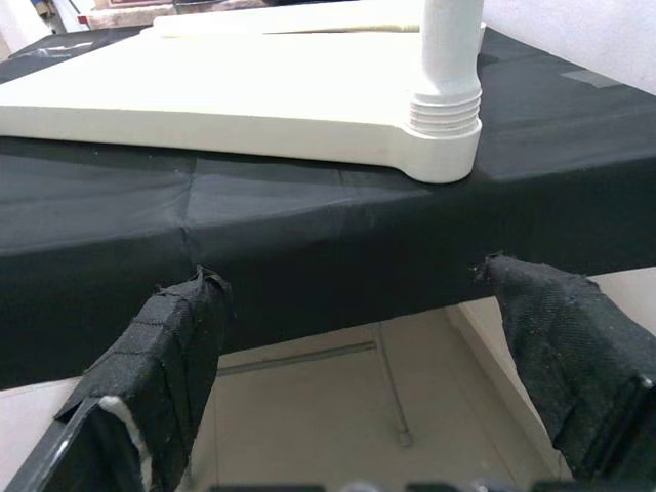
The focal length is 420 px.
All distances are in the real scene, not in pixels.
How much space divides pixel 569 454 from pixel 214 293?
78mm

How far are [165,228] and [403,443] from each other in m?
0.765

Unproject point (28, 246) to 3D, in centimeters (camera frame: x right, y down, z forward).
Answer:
(-19.6, -0.2, 26.8)

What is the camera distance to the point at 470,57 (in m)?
0.241

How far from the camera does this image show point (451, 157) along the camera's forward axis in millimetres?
266

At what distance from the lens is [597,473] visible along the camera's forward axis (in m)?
0.069

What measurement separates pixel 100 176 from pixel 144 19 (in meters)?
0.667

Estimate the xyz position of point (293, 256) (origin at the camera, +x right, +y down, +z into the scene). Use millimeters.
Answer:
(-24, 5, 276)

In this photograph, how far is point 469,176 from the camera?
29.6 centimetres

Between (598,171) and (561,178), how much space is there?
0.030 meters

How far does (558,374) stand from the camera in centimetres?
7.8

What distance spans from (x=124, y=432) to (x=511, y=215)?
10.98 inches

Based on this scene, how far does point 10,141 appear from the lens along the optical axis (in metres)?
0.397

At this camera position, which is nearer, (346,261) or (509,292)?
(509,292)

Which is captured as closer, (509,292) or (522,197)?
(509,292)

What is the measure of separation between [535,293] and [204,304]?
0.228 feet

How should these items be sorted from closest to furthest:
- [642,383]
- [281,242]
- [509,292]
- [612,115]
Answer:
1. [642,383]
2. [509,292]
3. [281,242]
4. [612,115]

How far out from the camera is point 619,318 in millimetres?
71

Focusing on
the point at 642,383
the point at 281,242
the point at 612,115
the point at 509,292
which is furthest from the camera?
the point at 612,115

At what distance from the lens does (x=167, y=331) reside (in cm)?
7.3

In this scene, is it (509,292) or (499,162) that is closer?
(509,292)

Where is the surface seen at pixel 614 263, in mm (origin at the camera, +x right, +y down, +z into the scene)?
(229, 12, 328)

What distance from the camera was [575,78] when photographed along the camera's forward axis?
437 millimetres
